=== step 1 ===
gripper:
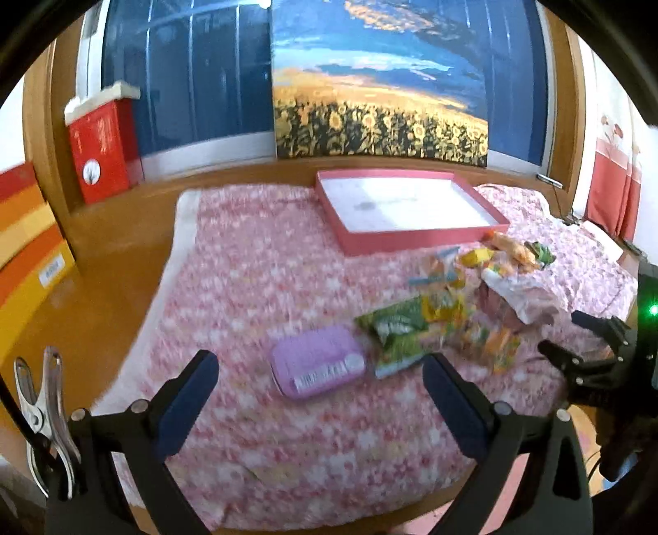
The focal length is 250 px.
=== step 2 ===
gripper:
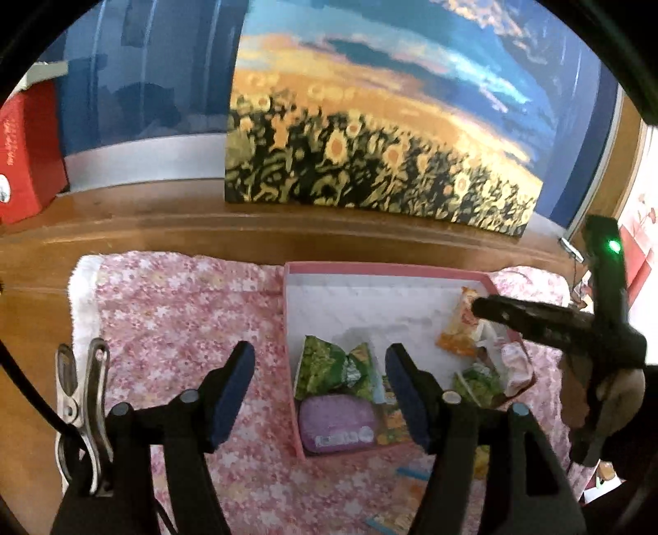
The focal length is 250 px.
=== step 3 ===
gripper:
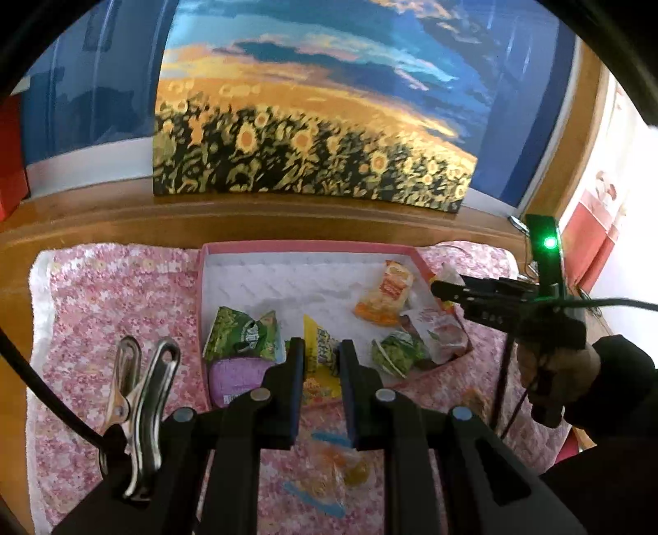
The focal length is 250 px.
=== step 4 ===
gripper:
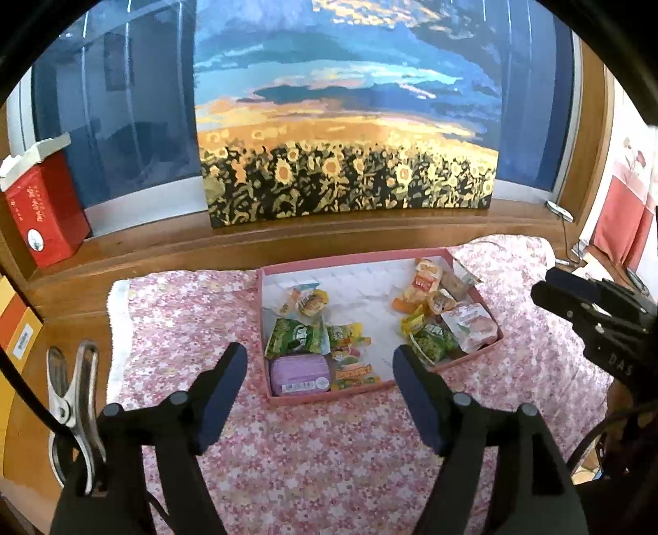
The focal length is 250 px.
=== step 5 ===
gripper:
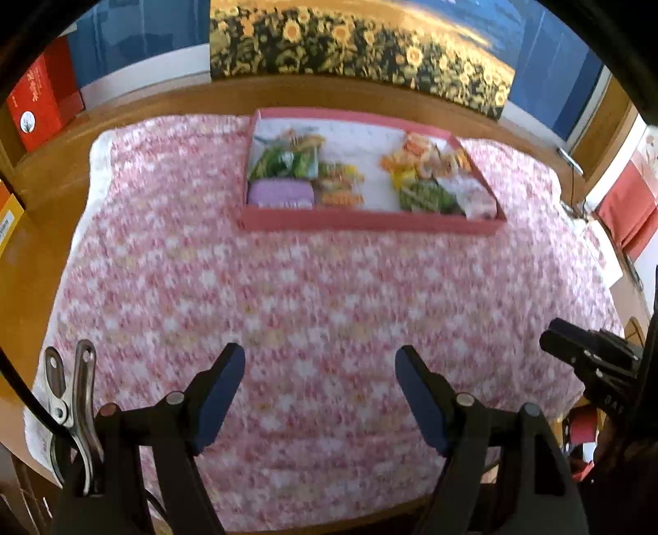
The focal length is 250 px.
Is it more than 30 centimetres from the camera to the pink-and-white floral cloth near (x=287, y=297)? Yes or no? no
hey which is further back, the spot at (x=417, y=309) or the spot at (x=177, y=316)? the spot at (x=417, y=309)
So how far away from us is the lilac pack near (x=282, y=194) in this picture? ~20.6 centimetres
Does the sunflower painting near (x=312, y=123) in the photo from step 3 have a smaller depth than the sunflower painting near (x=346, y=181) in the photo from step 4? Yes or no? yes
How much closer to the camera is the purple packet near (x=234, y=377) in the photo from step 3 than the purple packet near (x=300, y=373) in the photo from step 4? 5.6 centimetres
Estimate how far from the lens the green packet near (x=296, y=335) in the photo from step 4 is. ~24.1 centimetres
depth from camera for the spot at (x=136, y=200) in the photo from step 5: ~20.1 centimetres
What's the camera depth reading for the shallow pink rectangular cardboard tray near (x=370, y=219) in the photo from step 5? ~20.3 centimetres
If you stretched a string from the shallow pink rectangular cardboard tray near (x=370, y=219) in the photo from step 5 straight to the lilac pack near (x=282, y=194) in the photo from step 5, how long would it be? ~7.8 centimetres
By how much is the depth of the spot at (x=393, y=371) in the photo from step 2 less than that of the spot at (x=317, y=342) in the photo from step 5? 6.5 centimetres
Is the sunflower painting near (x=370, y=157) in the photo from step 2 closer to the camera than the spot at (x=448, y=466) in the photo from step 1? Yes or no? no
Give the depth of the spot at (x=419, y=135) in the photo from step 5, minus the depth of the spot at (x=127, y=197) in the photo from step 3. 6.5 centimetres
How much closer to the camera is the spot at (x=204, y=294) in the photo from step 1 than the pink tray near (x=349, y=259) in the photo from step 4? 12.4 centimetres
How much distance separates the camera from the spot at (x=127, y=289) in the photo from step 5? ~16.1 centimetres
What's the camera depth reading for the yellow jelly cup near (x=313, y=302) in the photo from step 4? ~29.1 centimetres
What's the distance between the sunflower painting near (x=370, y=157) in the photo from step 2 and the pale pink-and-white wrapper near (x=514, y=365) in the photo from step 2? ~27.5 centimetres
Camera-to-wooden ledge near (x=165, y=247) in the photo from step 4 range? ~29.6 centimetres
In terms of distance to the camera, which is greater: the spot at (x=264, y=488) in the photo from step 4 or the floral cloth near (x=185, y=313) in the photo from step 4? the floral cloth near (x=185, y=313) in the photo from step 4
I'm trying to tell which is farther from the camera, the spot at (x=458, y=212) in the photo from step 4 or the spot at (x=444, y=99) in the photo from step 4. the spot at (x=458, y=212) in the photo from step 4
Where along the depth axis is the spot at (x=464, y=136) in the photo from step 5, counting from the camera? ~31.4 centimetres
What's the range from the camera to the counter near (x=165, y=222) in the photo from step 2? ~20.3 centimetres
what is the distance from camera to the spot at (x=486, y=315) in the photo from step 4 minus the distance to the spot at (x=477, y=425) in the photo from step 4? ~21.2 centimetres
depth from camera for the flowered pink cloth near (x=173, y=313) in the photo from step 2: ~20.8 centimetres
